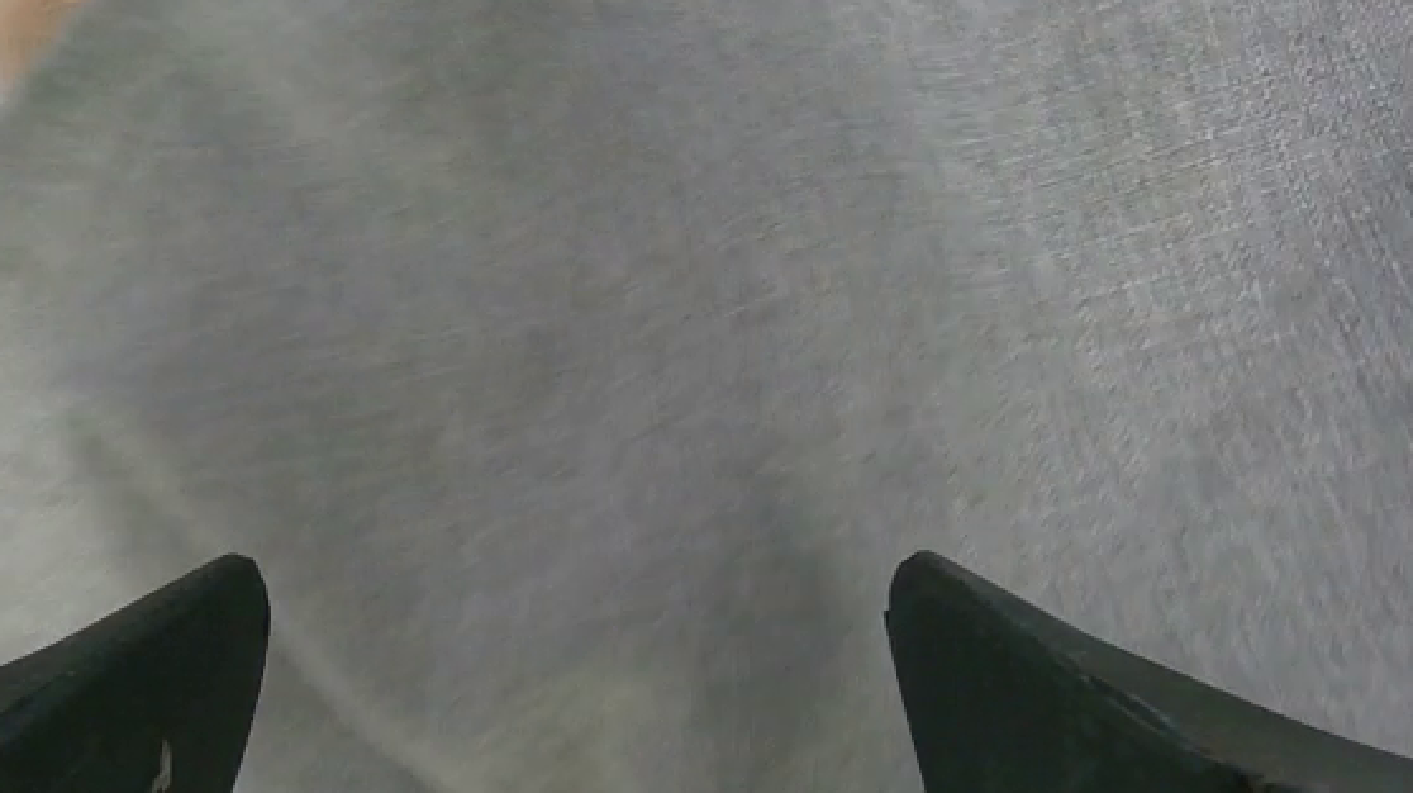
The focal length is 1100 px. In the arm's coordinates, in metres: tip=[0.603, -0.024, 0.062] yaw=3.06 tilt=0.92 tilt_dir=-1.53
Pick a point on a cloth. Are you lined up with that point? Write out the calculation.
Cloth: at (636, 219)
Where the gripper would land, going straight down: (625, 556)
Gap right in the image ≈ 0.003 m
Gap up in the image ≈ 0.061 m
Image right, in the arm's axes = (cos(yaw), sin(yaw)) = (cos(3.06), sin(3.06)) = (-0.997, 0.082)
Image up, in the arm's axes = (-sin(yaw), cos(yaw)) = (-0.082, -0.997)
Move = gap right * image right + gap up * image up = 0.003 * (-0.997, 0.082) + 0.061 * (-0.082, -0.997) = (-0.008, -0.061) m
Target = tip + move = (0.603, -0.024) + (-0.008, -0.061) = (0.595, -0.085) m
Distance to move = sqrt((-0.008)^2 + (-0.061)^2) = 0.062 m
Lined up (within 0.02 m)? 0.062 >= 0.02, so no
